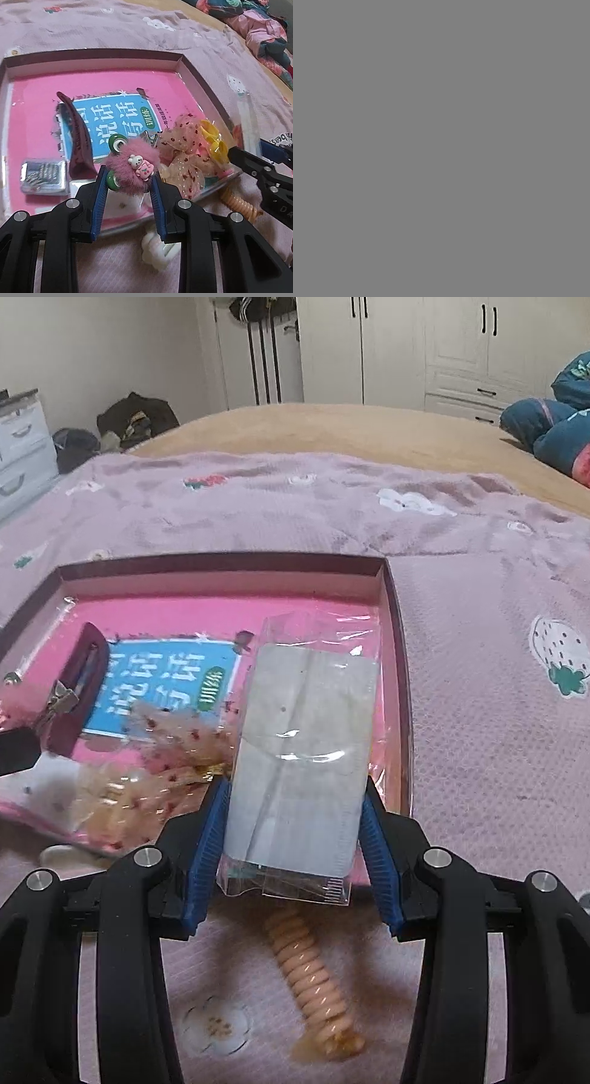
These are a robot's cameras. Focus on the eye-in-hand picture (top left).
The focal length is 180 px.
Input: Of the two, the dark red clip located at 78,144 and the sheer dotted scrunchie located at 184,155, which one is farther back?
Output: the sheer dotted scrunchie
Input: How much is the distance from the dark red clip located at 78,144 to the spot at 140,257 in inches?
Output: 5 inches
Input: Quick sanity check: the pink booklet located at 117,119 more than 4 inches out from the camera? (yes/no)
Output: yes
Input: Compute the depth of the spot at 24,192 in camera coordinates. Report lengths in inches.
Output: 5 inches
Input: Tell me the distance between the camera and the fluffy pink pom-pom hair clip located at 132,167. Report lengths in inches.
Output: 4 inches
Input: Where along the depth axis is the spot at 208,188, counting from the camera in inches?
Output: 7 inches
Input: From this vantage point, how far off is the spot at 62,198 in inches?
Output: 6 inches
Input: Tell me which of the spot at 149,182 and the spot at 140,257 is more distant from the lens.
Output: the spot at 140,257
